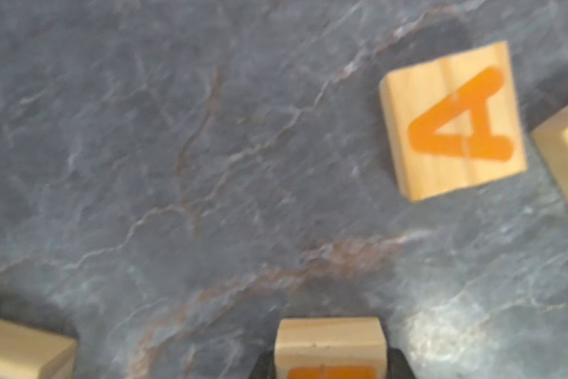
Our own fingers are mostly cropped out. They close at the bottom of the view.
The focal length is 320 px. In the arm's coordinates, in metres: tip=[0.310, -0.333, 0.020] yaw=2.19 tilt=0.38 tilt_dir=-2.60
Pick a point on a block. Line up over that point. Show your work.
Block: pixel (454, 121)
Where the gripper would land: (320, 370)
Gap right in the image ≈ 0.033 m
Gap up in the image ≈ 0.067 m
Image right, in the arm's axes = (cos(yaw), sin(yaw)) = (cos(2.19), sin(2.19)) = (-0.580, 0.814)
Image up, in the arm's axes = (-sin(yaw), cos(yaw)) = (-0.814, -0.580)
Move = gap right × image right + gap up × image up = 0.033 × (-0.580, 0.814) + 0.067 × (-0.814, -0.580) = (-0.074, -0.012) m
New position = tip + move = (0.310, -0.333) + (-0.074, -0.012) = (0.236, -0.345) m
Length of the move = √((-0.074)² + (-0.012)²) = 0.075 m
Lined up to begin with (within 0.02 m)? 0.075 ≥ 0.02, so no
